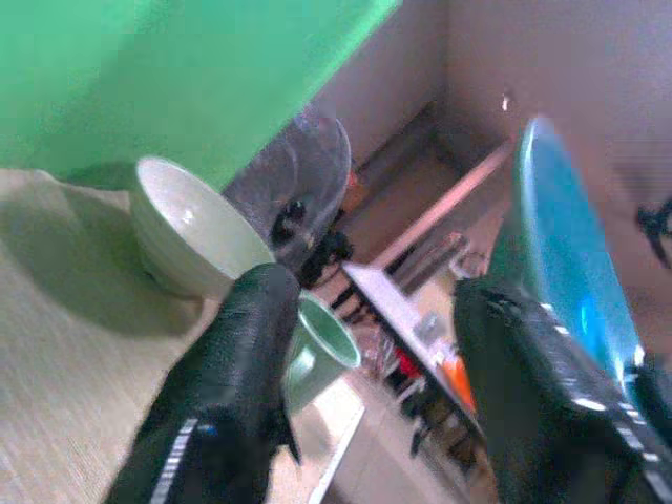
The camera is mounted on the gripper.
**Check if point [593, 232] is closer to camera than point [205, 172].**
Yep.

**Need to know if point [125, 129] is further from the camera than point [469, 377].**
Yep.

**Is point [243, 138] in front of point [6, 252], as seen from the camera?**
Nope.

**Judging from the image, how far is point [6, 252] from point [243, 138], in cm? Number only.**
28.6

**What distance is point [85, 383] from the camera at, in cm? Number only.**
23.4

**Distance between point [85, 383] and point [469, 377] please
In cm, please. Number only.**
22.4

**Measure the straight-line distance from point [593, 232] to point [205, 172]. In cm, please. Number only.**
39.7

